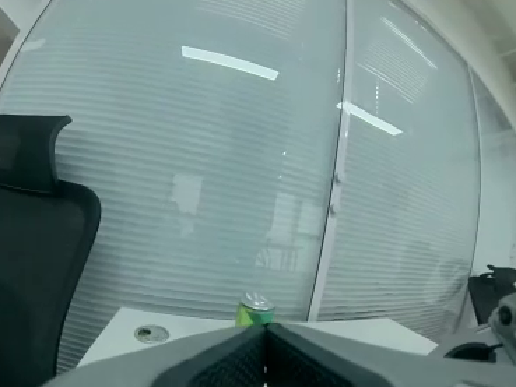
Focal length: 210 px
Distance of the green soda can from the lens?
33.1 centimeters
